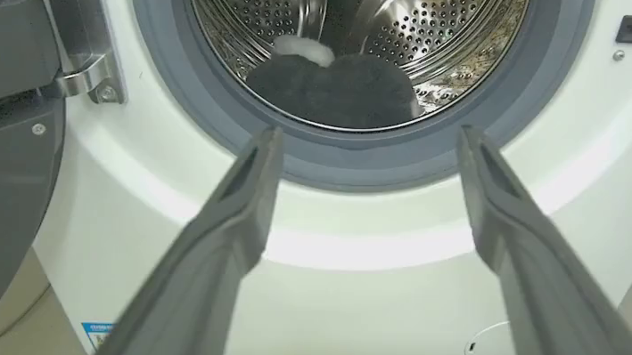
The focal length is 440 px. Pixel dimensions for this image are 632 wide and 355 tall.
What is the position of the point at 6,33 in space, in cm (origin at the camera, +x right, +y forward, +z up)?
(-18.4, 27.1, 8.6)

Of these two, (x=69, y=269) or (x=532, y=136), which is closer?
(x=532, y=136)

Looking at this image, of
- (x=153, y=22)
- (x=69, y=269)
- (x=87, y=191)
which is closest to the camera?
(x=153, y=22)

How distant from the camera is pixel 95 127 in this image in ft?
1.246

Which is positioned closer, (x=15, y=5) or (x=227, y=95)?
(x=15, y=5)

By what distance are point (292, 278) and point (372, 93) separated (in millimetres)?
224

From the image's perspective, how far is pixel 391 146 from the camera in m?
0.429

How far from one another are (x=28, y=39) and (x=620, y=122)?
17.57 inches

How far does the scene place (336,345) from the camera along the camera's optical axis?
1.764 feet

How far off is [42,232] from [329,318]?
0.291m

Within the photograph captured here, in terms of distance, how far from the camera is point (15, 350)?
0.671m

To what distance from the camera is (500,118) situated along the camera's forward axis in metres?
0.356

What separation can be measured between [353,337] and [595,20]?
1.358 ft

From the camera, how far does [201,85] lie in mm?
356

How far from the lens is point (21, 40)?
0.278 m

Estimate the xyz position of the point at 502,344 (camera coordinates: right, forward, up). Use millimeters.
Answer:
(224, 529, -203)

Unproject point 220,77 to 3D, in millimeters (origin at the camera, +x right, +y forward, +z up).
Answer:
(-90, 419, 94)

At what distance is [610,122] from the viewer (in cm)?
34.7

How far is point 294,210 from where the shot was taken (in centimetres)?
43.3

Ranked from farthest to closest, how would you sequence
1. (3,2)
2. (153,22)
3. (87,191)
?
(87,191) > (153,22) > (3,2)

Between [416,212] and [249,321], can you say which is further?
[249,321]

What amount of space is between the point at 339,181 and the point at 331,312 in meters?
0.166

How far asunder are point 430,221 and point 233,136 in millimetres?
205
